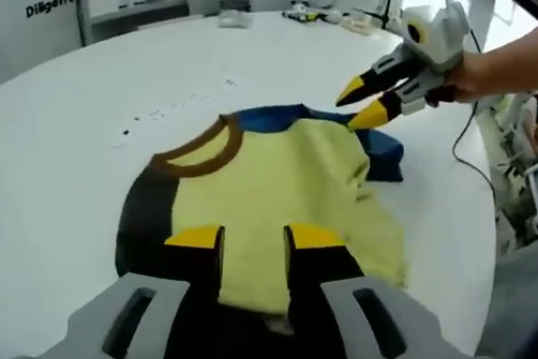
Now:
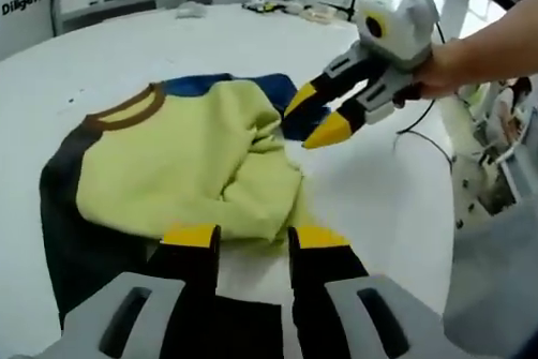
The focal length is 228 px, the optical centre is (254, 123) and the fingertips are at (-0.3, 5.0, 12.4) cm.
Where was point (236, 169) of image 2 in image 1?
[348, 226]
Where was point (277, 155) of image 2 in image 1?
[370, 204]
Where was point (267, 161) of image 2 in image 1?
[367, 212]
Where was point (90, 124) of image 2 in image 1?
[161, 168]
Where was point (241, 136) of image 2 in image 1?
[346, 191]
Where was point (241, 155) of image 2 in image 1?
[349, 212]
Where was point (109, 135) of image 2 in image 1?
[188, 183]
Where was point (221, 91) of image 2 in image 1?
[309, 133]
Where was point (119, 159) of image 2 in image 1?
[210, 216]
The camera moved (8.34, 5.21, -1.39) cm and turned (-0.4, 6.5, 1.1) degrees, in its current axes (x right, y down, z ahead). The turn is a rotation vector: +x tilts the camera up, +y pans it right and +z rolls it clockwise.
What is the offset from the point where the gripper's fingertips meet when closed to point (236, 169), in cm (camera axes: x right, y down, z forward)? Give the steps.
Match in image 1: (348, 226)
Lens distortion: too large to triangulate
Depth by eye ~ 21.0 cm
Right of the camera = (x - centre x) * depth / focal length = (236 - 254) * 21.0 / 228 = -1.7 cm
Down from the camera = (y - centre y) * depth / focal length = (169 - 123) * 21.0 / 228 = 4.2 cm
Offset = (right, down, depth) - fingertips = (-1.7, 4.2, 21.0) - (-0.3, 5.0, 12.4) = (-1.4, -0.8, 8.6) cm
Between the fingers? no
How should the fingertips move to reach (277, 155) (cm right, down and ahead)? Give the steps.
Match in image 1: (370, 204)
Lens distortion: too large to triangulate
Depth by eye ~ 24.3 cm
Right of the camera = (x - centre x) * depth / focal length = (277 - 254) * 24.3 / 228 = 2.5 cm
Down from the camera = (y - centre y) * depth / focal length = (155 - 123) * 24.3 / 228 = 3.4 cm
Offset = (right, down, depth) - fingertips = (2.5, 3.4, 24.3) - (-0.3, 5.0, 12.4) = (2.8, -1.6, 11.9) cm
Between the fingers? no
